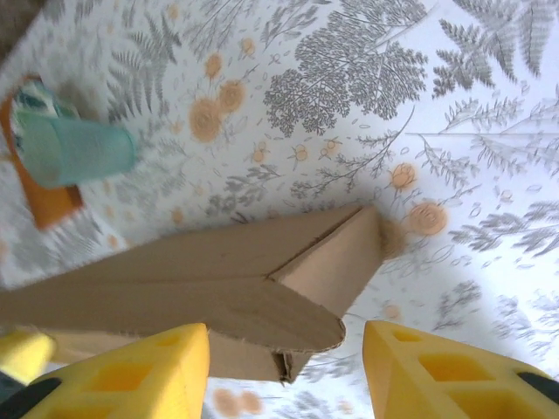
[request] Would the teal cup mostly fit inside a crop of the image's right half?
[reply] no
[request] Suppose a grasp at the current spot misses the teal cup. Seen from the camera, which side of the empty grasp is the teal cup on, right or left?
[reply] left
